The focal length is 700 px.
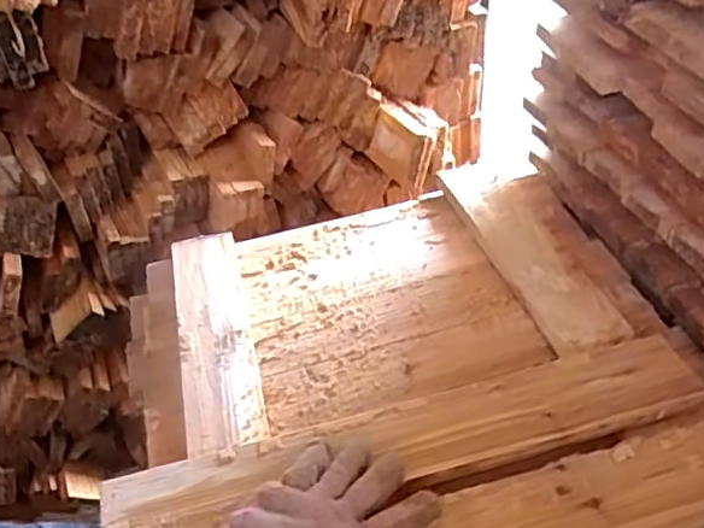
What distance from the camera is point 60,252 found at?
869 mm

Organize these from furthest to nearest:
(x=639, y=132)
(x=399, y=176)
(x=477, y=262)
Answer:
1. (x=399, y=176)
2. (x=477, y=262)
3. (x=639, y=132)

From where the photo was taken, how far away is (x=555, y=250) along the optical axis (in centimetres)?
76.6

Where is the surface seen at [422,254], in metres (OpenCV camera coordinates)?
(0.079, -0.010, 0.793)

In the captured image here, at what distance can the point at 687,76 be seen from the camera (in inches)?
23.42

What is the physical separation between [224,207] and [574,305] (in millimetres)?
445

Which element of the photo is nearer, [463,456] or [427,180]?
[463,456]

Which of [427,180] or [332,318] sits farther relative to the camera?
[427,180]

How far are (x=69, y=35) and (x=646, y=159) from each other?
0.591 metres

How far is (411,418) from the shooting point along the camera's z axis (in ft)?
1.907

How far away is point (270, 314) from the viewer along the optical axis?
28.94 inches

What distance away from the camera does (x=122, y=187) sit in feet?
2.903

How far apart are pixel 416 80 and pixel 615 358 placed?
1.704ft

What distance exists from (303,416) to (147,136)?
46.4 centimetres

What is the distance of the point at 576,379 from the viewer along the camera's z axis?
602mm

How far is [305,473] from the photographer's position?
0.519 meters

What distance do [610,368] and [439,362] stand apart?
15.3cm

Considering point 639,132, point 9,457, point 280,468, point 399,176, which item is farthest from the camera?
point 9,457

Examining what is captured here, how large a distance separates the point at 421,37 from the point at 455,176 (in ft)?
0.654

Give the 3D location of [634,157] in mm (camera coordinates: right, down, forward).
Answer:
(269, -102, 688)

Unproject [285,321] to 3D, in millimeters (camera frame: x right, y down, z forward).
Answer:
(-70, 60, 729)

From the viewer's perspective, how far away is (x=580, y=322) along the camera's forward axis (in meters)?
0.683

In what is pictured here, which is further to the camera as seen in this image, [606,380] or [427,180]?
[427,180]
